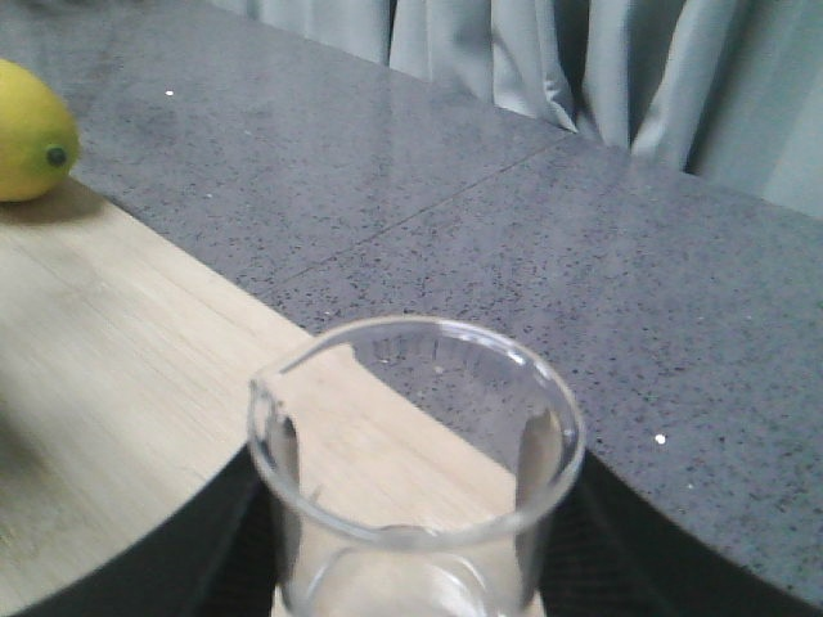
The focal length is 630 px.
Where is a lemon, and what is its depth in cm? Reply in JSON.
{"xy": [26, 130], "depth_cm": 27.1}
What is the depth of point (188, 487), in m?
0.186
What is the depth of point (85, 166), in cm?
38.1
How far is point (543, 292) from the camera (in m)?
0.317
